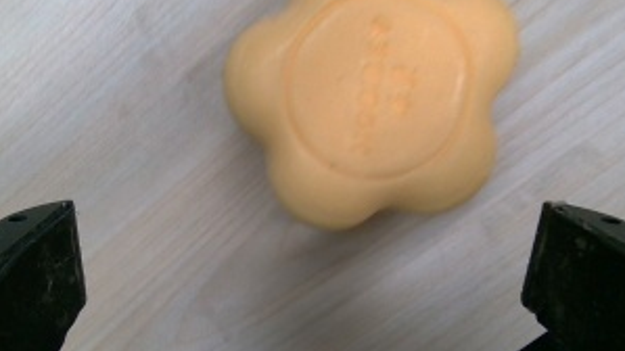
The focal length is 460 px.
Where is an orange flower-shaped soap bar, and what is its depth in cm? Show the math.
Location: (368, 76)
Edges: (228, 98), (494, 98)
Span in pixels = 494 - 228 = 266 px
Physical span ≈ 5.6 cm
Depth = focal length · physical span / span in pixels = 460 · 5.6 / 266 = 9.7 cm
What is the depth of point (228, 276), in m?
0.140
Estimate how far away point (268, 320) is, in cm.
14.2
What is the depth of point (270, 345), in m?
0.143
